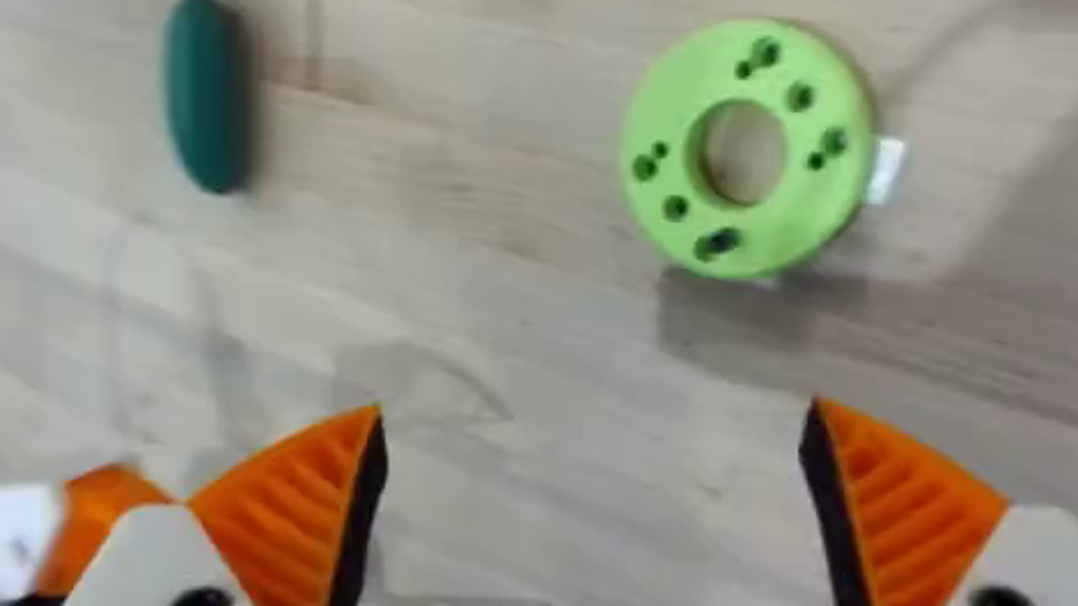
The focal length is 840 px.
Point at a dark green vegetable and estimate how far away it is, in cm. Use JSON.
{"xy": [209, 118], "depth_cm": 38.9}
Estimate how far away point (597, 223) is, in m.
0.347
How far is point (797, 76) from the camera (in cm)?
27.9
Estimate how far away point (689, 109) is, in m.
0.297
